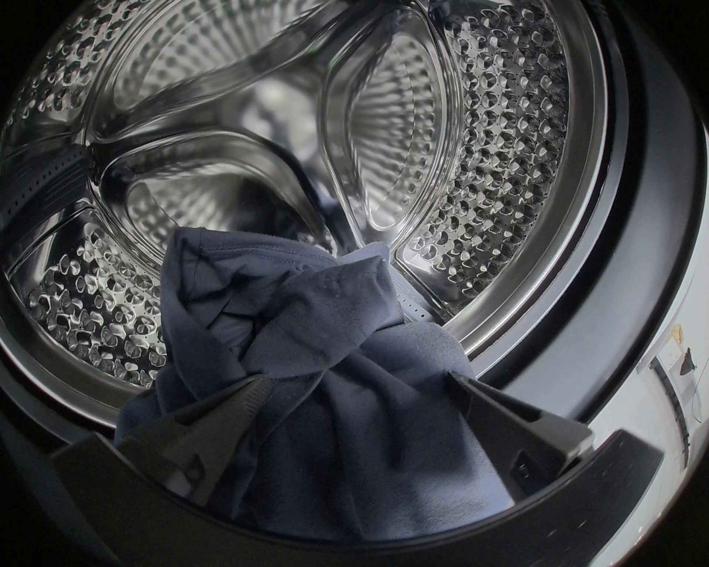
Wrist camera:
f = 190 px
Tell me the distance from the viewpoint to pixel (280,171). 182mm.
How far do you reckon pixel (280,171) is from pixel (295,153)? 25mm.
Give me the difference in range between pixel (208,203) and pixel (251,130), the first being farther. 31mm.
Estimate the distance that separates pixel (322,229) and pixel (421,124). 219mm.
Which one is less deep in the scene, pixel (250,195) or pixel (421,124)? Pixel (250,195).
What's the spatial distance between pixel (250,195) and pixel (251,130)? 70mm.
